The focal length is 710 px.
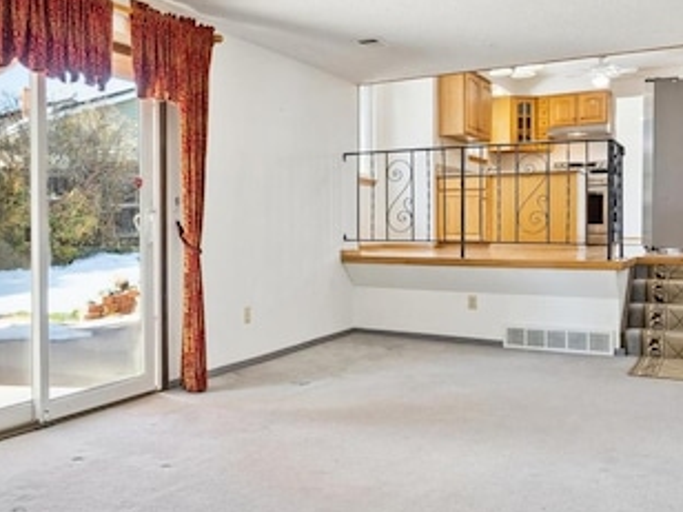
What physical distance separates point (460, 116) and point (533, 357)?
399cm

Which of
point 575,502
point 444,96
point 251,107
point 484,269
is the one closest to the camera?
point 575,502

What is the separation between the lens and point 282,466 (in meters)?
3.19

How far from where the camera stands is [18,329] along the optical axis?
11.6 ft

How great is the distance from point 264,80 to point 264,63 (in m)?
0.14

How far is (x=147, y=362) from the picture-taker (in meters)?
4.44

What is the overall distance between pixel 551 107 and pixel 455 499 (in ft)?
30.2

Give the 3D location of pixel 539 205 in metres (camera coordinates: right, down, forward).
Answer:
(2.54, -0.69, 9.96)

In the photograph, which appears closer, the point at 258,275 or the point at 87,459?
the point at 87,459

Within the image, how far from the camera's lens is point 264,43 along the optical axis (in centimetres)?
530

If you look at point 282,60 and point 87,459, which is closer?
point 87,459

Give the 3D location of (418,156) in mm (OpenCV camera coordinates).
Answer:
(896, -1244, 9081)

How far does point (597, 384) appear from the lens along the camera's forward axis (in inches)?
200

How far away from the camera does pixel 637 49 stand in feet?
19.4

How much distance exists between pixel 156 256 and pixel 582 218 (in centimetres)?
720

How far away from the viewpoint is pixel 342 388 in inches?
186

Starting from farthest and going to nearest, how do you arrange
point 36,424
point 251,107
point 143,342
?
point 251,107 > point 143,342 > point 36,424

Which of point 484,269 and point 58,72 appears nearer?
point 58,72

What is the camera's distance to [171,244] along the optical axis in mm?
4497

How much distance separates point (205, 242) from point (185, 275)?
379mm

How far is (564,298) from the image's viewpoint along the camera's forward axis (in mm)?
6198

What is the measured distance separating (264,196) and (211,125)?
0.83 m

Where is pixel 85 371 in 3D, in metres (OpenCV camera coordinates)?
(-1.50, 0.68, 4.01)
